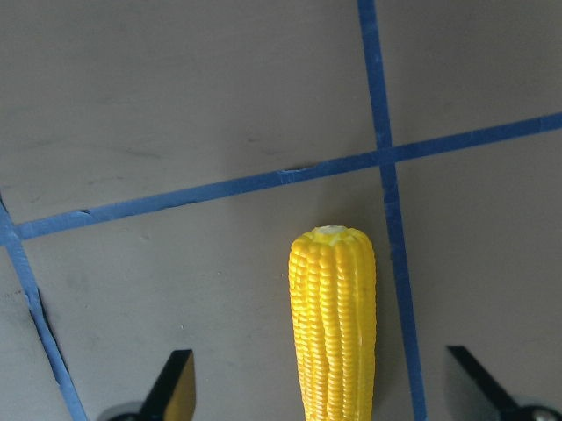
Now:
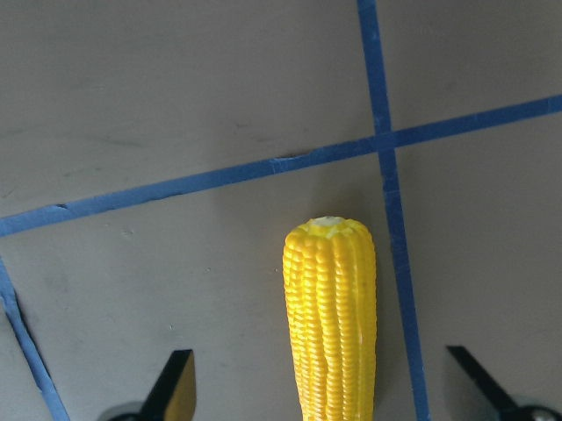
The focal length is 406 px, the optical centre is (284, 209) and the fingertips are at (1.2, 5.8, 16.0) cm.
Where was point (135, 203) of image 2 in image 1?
[153, 210]
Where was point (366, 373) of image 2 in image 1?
[365, 373]
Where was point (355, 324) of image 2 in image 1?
[355, 326]
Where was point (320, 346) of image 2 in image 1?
[322, 346]
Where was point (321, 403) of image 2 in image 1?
[323, 400]
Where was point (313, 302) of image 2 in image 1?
[316, 304]
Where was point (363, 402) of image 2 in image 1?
[363, 401]
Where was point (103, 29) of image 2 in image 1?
[127, 50]
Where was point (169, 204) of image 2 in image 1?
[183, 212]
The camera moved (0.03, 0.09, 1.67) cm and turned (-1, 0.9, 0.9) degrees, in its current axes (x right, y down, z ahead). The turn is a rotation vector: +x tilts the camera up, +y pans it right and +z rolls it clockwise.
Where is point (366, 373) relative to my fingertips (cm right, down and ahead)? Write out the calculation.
In image 1: (365, 373)
Lens distortion: small
With the camera's turn undone = (365, 373) rotated by (1, -0.9, -0.9) degrees = (360, 363)
Disparity in y = 363 - 373 = -10 px
Pixels from centre = 363 - 209 = 154 px
Depth = (focal length * move down - pixels from centre * move ahead) / disparity = (406 * 0.09 - 154 * 1.67) / (-10) = (36.54 - 257.18) / (-10) = -220.64 / (-10) = 22.1 cm
Right of the camera = (x - centre x) * depth / focal length = (366 - 284) * 22.1 / 406 = 4.5 cm
Down from the camera = (y - centre y) * depth / focal length = (373 - 209) * 22.1 / 406 = 8.9 cm
Offset = (right, down, depth) - fingertips = (4.5, 8.9, 22.1) - (1.2, 5.8, 16.0) = (3.3, 3.1, 6.1) cm
Between the fingers? no
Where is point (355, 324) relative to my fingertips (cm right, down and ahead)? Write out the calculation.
In image 1: (355, 326)
Lens distortion: small
With the camera's turn undone = (355, 326) rotated by (1, -0.9, -0.9) degrees = (350, 317)
Disparity in y = 317 - 324 = -7 px, too small to triangulate
Depth by eye: about 21.4 cm
Right of the camera = (x - centre x) * depth / focal length = (355 - 284) * 21.4 / 406 = 3.7 cm
Down from the camera = (y - centre y) * depth / focal length = (324 - 209) * 21.4 / 406 = 6.1 cm
Offset = (right, down, depth) - fingertips = (3.7, 6.1, 21.4) - (1.2, 5.8, 16.0) = (2.5, 0.3, 5.4) cm
Between the fingers? no
